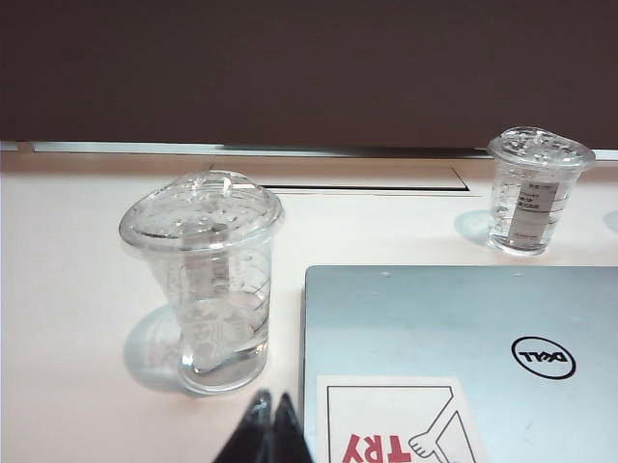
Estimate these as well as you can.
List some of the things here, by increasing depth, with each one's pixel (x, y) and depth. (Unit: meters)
1. clear plastic cup: [206, 237]; 0.235 m
2. silver Dell laptop: [532, 351]; 0.308 m
3. clear plastic cup: [537, 170]; 0.404 m

